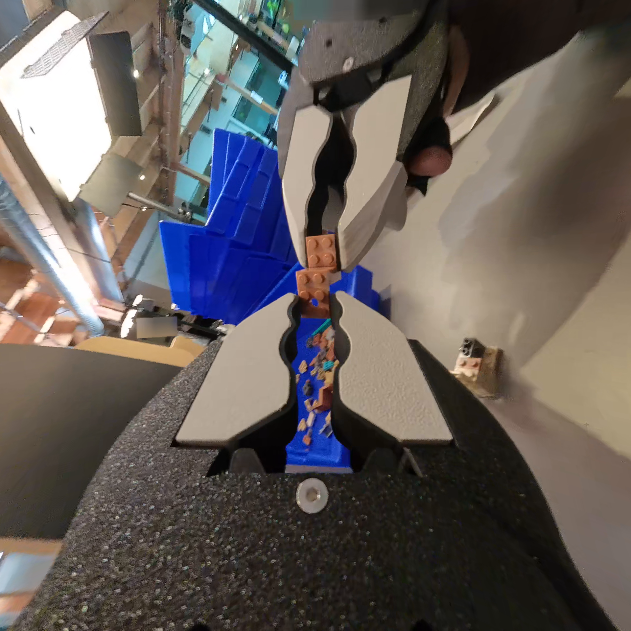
How far away does the table near <529, 273> sit from the point where this was shot?
18.4 centimetres

depth from camera for point <40, 114>
44.0 centimetres

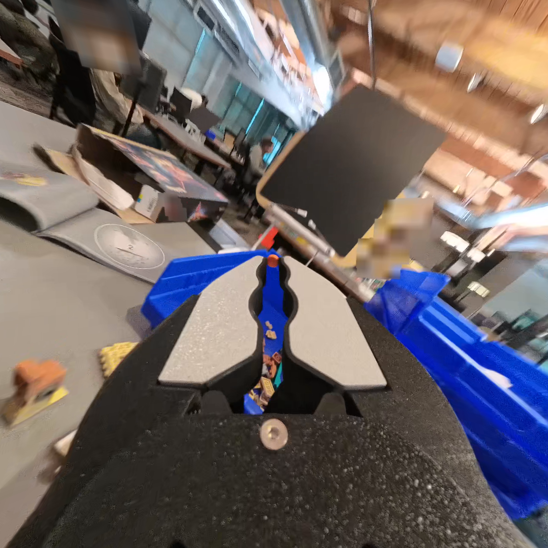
How far away does the small orange round stud near <273, 260> sit from the point where this was shot?
13.3 centimetres

depth from camera for point <509, 100>
306.4 centimetres

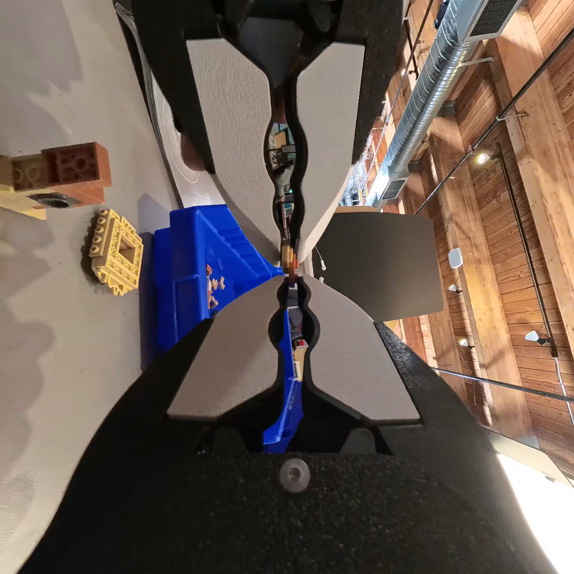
How far away does the black panel near <380, 263> sit from the point where this was shot?
67.7 centimetres

depth from camera for the brown-and-tan brick block near <76, 166>
11.3 centimetres

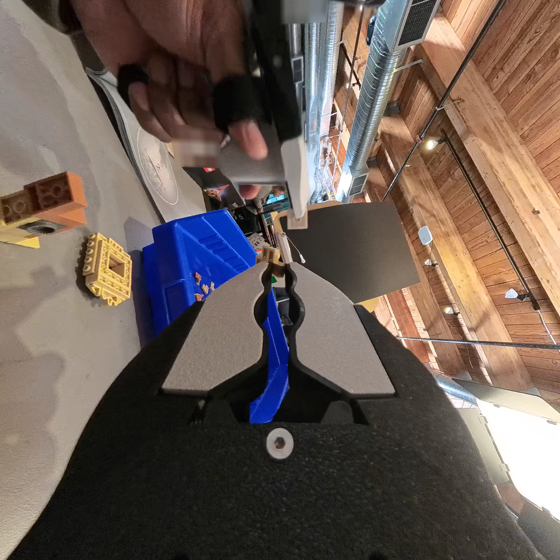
How far away does point <39, 106> sit from the point where this was shot?
18.1 centimetres

depth from camera for the pale round plate-like board near <157, 169>
34.4 centimetres

